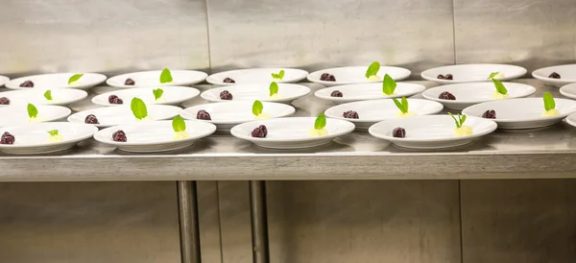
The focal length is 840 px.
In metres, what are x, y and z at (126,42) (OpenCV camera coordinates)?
(-0.55, -0.30, 2.85)

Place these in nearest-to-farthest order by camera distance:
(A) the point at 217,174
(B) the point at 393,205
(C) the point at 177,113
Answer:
(A) the point at 217,174, (C) the point at 177,113, (B) the point at 393,205

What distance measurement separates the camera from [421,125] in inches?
76.1

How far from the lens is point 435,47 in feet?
8.80

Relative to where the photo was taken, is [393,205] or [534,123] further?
[393,205]

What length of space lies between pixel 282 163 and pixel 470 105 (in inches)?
23.0

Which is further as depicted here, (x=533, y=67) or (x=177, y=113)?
(x=533, y=67)

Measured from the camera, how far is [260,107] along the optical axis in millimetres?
2127

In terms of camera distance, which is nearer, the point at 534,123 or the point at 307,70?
the point at 534,123

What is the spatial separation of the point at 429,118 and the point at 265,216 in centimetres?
70

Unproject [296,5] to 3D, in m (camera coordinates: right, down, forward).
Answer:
(0.03, -0.41, 2.73)

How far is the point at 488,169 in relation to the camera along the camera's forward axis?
5.59ft

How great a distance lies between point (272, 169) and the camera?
180 cm

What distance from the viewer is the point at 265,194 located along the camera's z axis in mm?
2547

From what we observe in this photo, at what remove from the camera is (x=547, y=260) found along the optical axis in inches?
100

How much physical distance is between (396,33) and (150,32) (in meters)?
0.82

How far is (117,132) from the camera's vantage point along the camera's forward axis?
75.3 inches

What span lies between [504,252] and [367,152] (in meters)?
0.96

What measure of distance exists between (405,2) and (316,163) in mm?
1057

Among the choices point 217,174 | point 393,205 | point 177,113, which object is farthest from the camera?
point 393,205

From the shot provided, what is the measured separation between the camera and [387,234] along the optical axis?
8.52ft

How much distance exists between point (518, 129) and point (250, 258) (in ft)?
3.53

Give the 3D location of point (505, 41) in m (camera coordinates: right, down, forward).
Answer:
(0.68, -0.28, 2.64)
